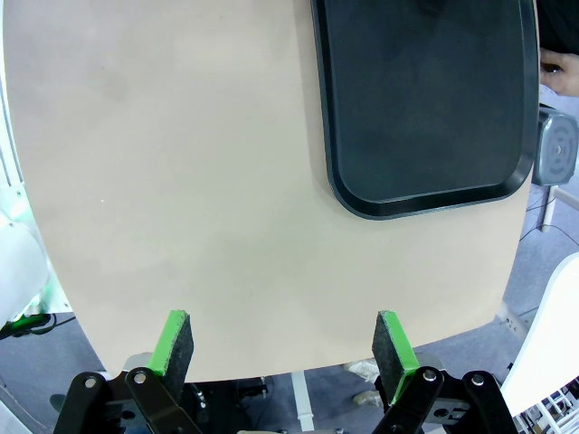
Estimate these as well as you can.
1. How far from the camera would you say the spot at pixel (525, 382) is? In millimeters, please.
593 millimeters.
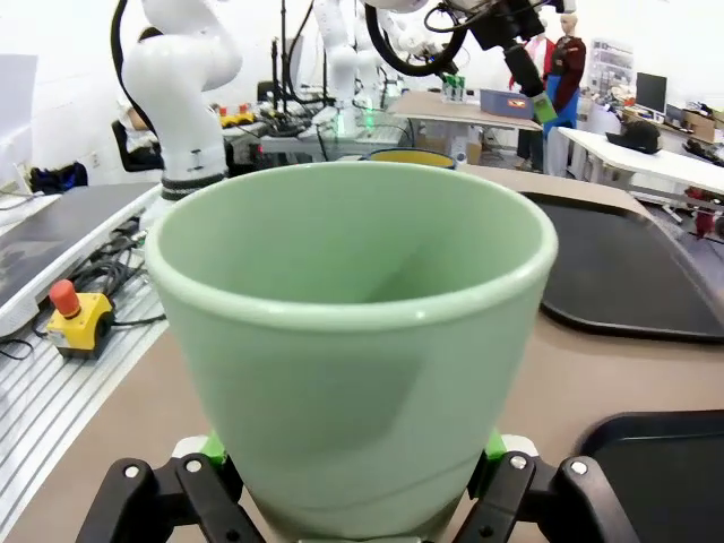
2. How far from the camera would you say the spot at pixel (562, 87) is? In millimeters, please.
2996 millimeters.
